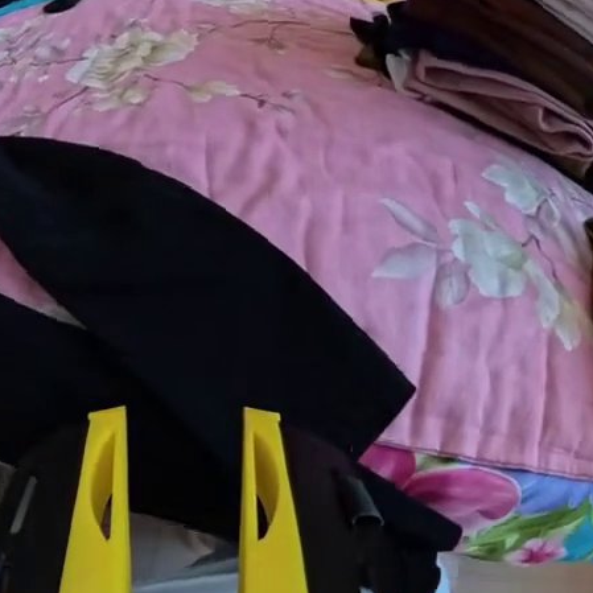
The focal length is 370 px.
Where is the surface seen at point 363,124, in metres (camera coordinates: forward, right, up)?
(0.369, 0.074, 0.173)

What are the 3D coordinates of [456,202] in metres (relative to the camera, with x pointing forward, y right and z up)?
(0.333, 0.146, 0.089)

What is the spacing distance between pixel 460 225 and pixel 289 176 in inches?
5.82

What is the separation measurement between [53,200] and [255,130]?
184 millimetres

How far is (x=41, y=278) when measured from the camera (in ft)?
0.707

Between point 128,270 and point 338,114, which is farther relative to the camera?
point 338,114

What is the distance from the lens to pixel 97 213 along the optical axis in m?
0.245

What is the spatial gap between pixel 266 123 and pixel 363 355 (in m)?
0.234

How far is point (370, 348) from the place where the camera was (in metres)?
0.233

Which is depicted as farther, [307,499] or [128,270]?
[128,270]

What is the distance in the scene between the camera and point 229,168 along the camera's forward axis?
299mm

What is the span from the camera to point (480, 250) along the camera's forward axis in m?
0.308

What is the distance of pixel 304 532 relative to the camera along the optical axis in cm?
6.9

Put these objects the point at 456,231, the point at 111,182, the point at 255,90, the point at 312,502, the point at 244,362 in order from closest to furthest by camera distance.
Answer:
the point at 312,502
the point at 244,362
the point at 111,182
the point at 456,231
the point at 255,90

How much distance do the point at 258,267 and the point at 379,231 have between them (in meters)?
0.103

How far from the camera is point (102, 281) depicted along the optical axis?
0.218 m

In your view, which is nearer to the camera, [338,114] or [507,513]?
[507,513]

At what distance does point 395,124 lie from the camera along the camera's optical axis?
0.382m

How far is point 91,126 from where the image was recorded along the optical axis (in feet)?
1.056

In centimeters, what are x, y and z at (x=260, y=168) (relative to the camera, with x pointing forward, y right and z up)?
(30.3, -2.5, 10.5)

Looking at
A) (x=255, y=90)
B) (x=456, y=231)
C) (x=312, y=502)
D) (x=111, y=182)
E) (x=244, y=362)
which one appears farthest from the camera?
(x=255, y=90)

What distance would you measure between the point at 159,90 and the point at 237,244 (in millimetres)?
242

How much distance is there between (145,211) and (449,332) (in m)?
0.225
